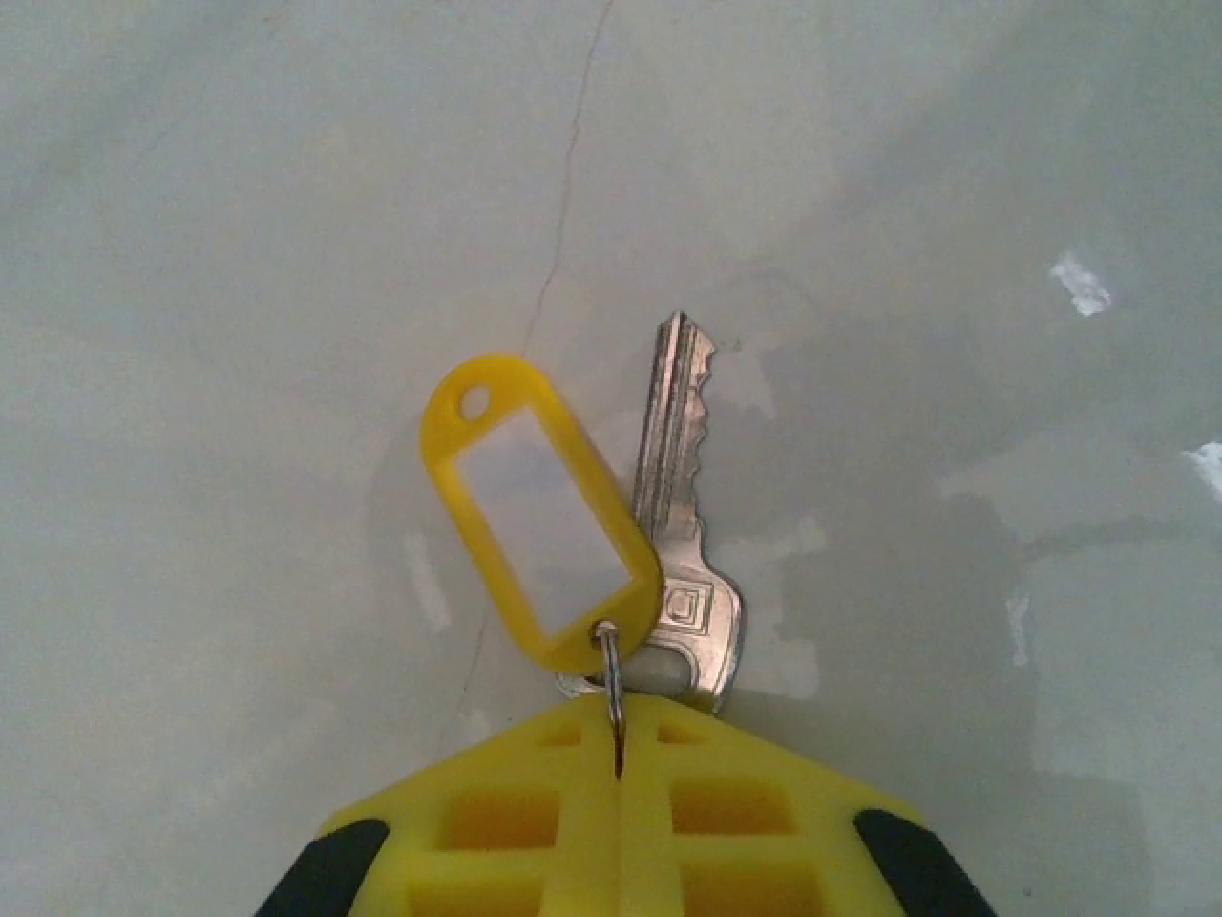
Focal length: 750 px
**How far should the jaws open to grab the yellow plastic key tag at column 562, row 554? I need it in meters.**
approx. 0.022 m

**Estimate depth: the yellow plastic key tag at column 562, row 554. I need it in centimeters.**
approx. 9.8 cm

